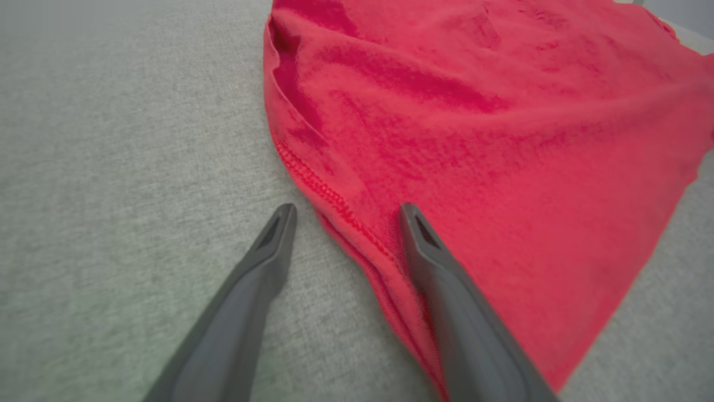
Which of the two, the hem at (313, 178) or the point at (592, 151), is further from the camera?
the point at (592, 151)
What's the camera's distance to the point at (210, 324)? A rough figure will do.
6 centimeters
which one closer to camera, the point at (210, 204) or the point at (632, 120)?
the point at (210, 204)
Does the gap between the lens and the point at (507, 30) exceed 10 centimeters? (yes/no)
yes
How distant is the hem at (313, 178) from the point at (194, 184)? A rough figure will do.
5 centimeters
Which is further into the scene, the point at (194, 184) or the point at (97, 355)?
the point at (194, 184)
